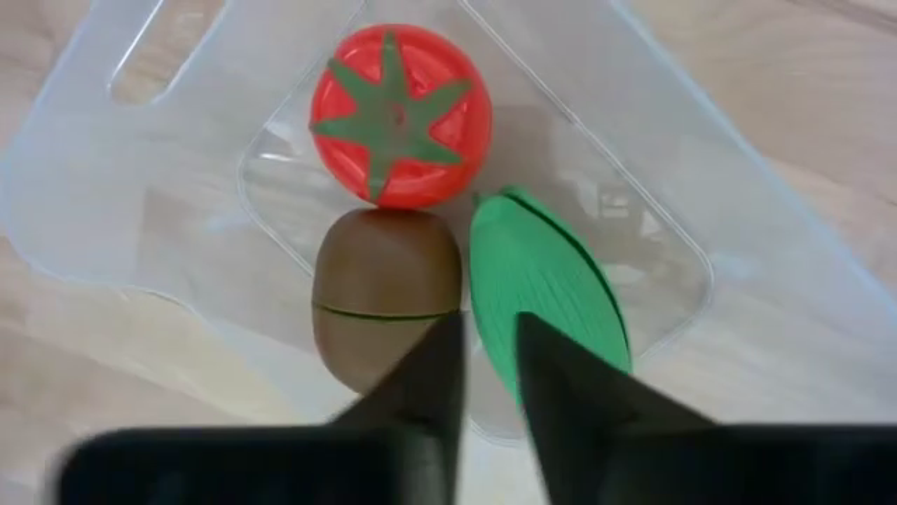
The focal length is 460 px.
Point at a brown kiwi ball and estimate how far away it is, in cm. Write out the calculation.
Pixel: (387, 267)
Edge pixels: (316, 339), (443, 222)
Size in the image = √((443 - 316)² + (339 - 222)²) = 173 px
Physical size ≈ 5.4 cm
Distance from the camera = focal length · physical size / size in the image = 460 · 5.4 / 173 = 14.4 cm
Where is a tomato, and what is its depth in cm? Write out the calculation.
Pixel: (400, 126)
Edge pixels: (321, 77), (484, 159)
Size in the image = √((484 - 321)² + (159 - 77)²) = 182 px
Physical size ≈ 5.0 cm
Distance from the camera = focal length · physical size / size in the image = 460 · 5.0 / 182 = 12.6 cm
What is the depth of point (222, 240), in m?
0.19
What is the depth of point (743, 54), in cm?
14.9
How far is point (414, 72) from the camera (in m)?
0.12
